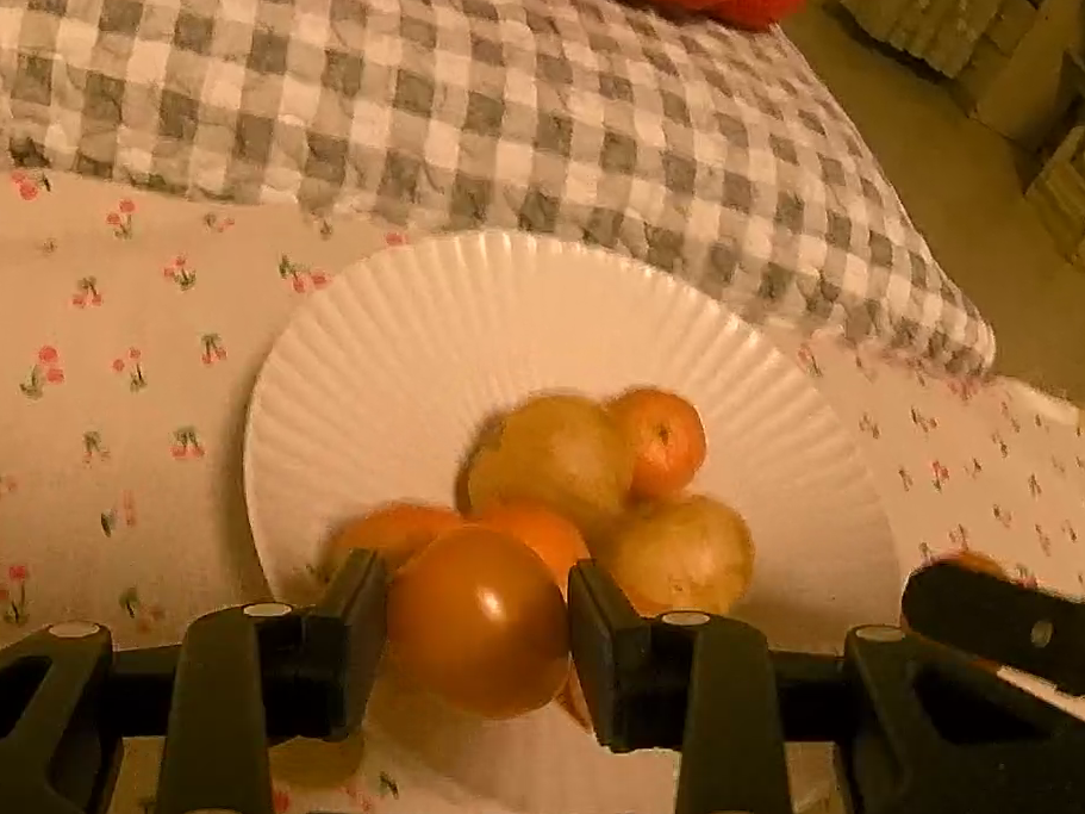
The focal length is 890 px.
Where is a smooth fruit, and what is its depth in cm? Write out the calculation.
Position in the image: (478, 617)
Opposite edges: (442, 697), (526, 546)
Span in pixels = √((526 - 442)² + (697 - 546)²) = 173 px
Actual span ≈ 3.0 cm
Depth = focal length × actual span / span in pixels = 890 × 3.0 / 173 = 15.4 cm
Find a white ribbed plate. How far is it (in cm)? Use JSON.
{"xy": [379, 386], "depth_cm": 26.9}
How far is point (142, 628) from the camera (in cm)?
22.4
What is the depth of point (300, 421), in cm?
24.1
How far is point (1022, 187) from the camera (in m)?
1.85
